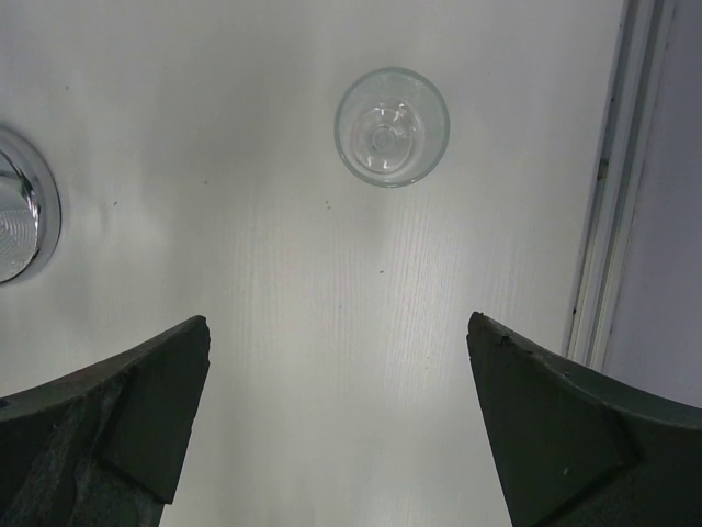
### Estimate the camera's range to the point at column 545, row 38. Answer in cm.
33.8

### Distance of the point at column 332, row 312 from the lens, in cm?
39.1

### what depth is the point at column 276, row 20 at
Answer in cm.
33.9

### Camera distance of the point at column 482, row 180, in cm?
36.2

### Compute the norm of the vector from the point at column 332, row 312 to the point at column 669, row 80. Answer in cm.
33.8

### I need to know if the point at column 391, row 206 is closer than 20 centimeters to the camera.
No

